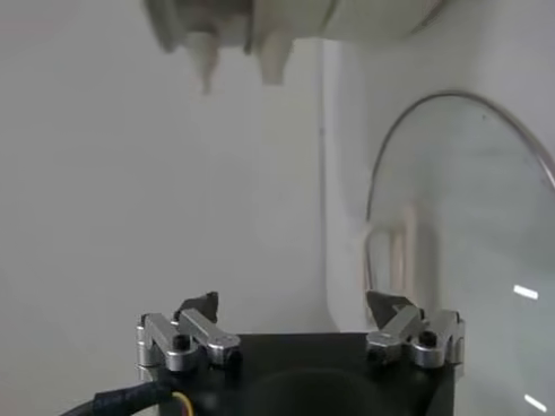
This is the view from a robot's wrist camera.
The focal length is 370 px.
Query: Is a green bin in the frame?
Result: no
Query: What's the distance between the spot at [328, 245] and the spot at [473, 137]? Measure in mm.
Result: around 414 millimetres
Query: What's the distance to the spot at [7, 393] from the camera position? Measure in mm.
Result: around 675 millimetres
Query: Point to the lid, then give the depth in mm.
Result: [497, 214], 241 millimetres
